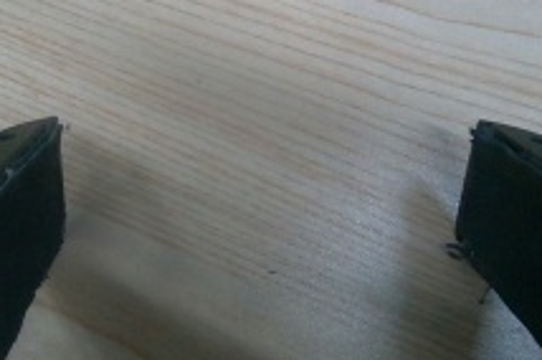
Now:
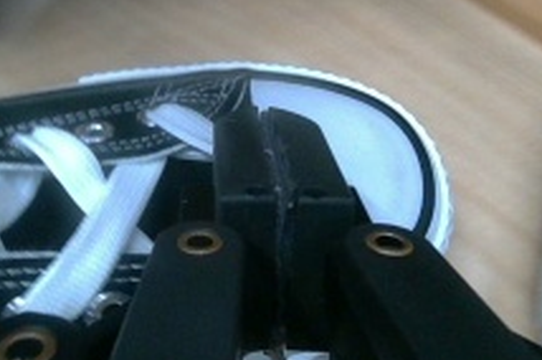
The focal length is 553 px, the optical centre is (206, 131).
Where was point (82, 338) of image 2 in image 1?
on the gripper
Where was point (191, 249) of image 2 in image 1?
on the gripper
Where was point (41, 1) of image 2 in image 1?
out of view
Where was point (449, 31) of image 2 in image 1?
out of view
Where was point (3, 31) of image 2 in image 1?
out of view
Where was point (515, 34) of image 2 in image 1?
out of view
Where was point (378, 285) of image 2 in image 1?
on the gripper
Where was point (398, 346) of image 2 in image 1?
on the gripper
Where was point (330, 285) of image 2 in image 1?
on the gripper
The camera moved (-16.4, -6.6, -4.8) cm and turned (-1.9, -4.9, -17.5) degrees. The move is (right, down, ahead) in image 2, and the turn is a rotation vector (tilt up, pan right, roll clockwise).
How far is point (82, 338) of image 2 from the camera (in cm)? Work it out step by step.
In image 1: it moves with the camera, so can't triangulate
Depth ≈ 6.0 cm
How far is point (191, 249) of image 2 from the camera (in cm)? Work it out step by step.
In image 1: it moves with the camera, so can't triangulate
Depth ≈ 7.3 cm
